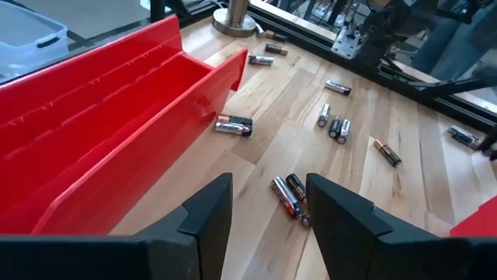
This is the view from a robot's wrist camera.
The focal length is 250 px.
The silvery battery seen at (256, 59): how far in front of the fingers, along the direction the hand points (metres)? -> Roughly 0.407 m.
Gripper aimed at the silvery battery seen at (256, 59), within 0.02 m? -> No.
